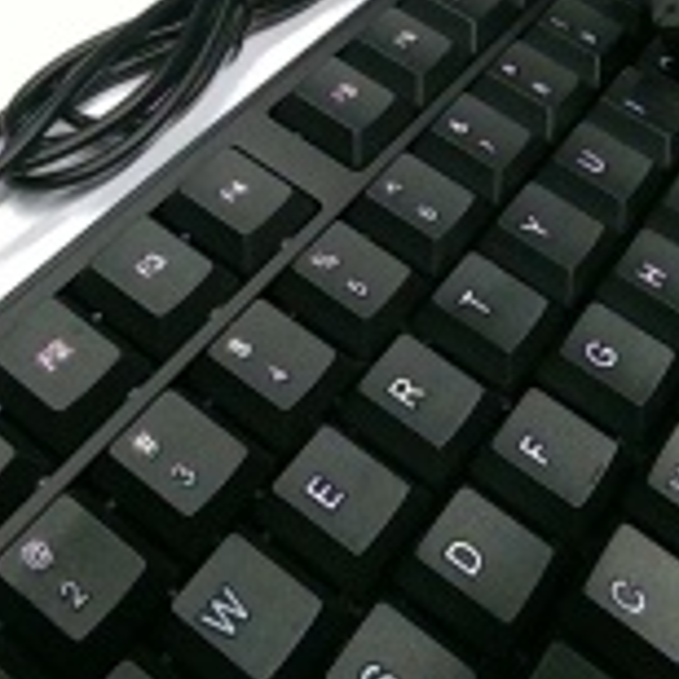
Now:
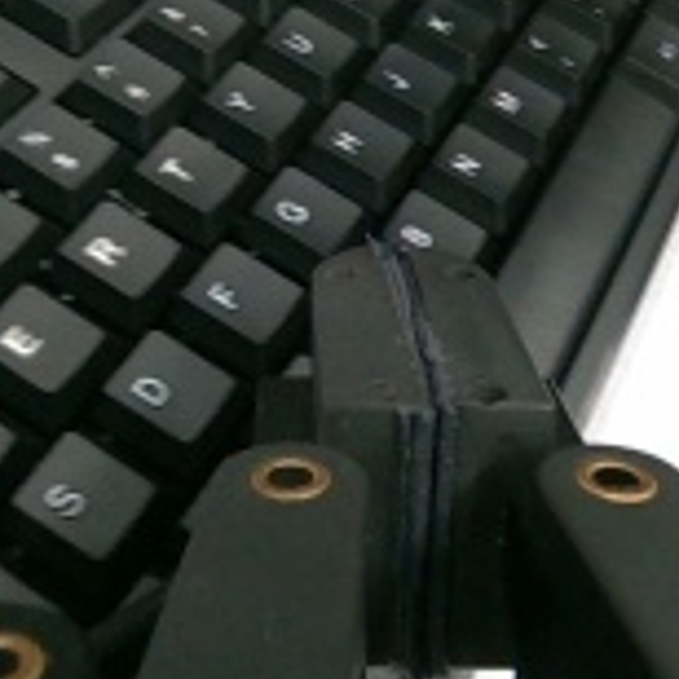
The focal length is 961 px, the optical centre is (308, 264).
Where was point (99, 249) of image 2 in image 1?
[399, 389]
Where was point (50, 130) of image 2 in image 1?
[341, 252]
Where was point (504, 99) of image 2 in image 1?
out of view
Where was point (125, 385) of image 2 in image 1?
[437, 550]
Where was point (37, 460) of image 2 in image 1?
[349, 633]
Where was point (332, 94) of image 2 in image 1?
[631, 220]
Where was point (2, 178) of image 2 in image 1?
[295, 304]
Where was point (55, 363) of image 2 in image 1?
[360, 520]
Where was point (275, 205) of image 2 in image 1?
[582, 345]
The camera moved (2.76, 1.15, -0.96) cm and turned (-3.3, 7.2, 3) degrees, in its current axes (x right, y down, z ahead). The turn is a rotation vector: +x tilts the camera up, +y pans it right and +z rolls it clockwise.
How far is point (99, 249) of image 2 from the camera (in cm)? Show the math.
Same point in image 1: (399, 389)
Lens distortion: small
Corrected for the turn = (399, 389) rotated by (3.3, -7.2, -3) degrees = (283, 331)
Disparity in x = 283 - 99 = 184 px
Pixels from centre = 283 - 308 = -25 px
Depth = (focal length × move right - pixels from centre × move ahead) / disparity = (961 × 2.76 - (-25) × (-0.96)) / 184 = (2652.36 - 24) / 184 = 2628.36 / 184 = 14.3 cm
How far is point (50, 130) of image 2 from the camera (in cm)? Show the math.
Same point in image 1: (341, 252)
Lens distortion: small
Corrected for the turn = (341, 252) rotated by (3.3, -7.2, -3) degrees = (218, 198)
Disparity in x = 218 - 50 = 168 px
Pixels from centre = 218 - 308 = -90 px
Depth = (focal length × move right - pixels from centre × move ahead) / disparity = (961 × 2.76 - (-90) × (-0.96)) / 168 = (2652.36 - 86.4) / 168 = 2565.96 / 168 = 15.3 cm
